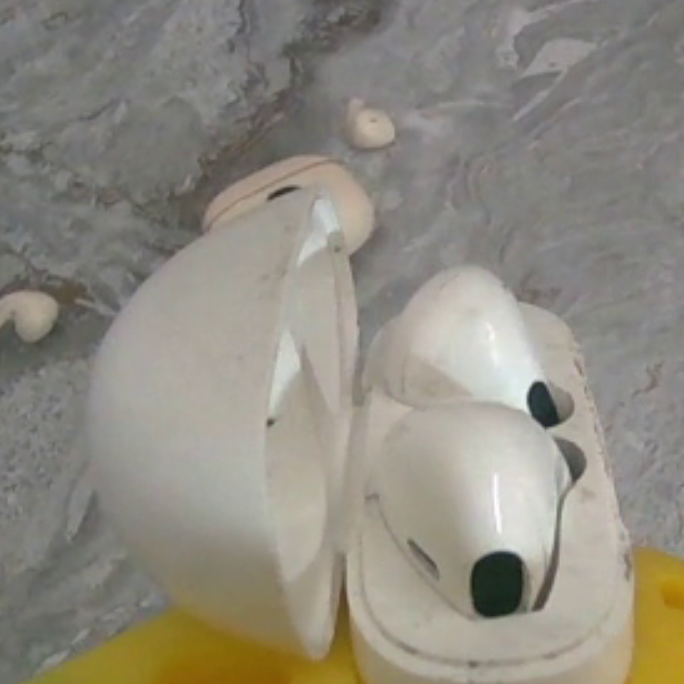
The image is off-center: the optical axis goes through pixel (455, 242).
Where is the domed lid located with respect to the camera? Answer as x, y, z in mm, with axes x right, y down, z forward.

(-14, 11, 58)

